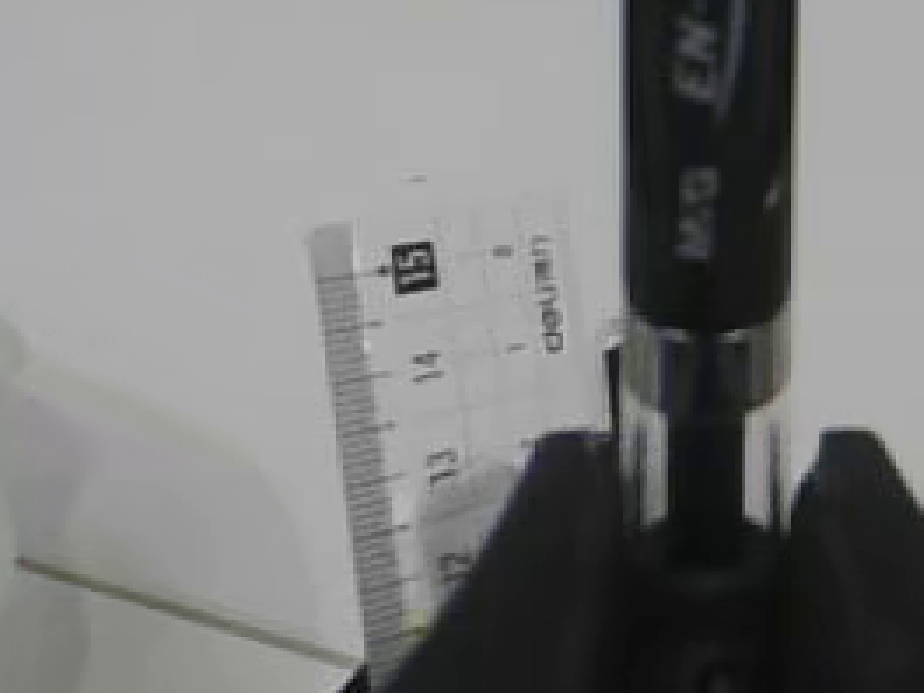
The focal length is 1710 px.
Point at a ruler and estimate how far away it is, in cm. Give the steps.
Pixel: (432, 404)
Opposite edges: (337, 435), (594, 399)
Apparent size = √((594 − 337)² + (435 − 399)²) = 260 px
Real size ≈ 2.7 cm
Depth = focal length × real size / apparent size = 1710 × 2.7 / 260 = 17.8 cm
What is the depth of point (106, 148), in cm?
49.3
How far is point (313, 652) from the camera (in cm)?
31.6
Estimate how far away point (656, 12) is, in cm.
10.1
